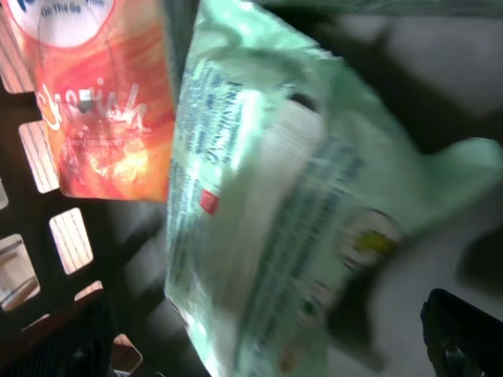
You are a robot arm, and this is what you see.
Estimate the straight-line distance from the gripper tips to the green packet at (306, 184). My estimate: 0.043 metres.
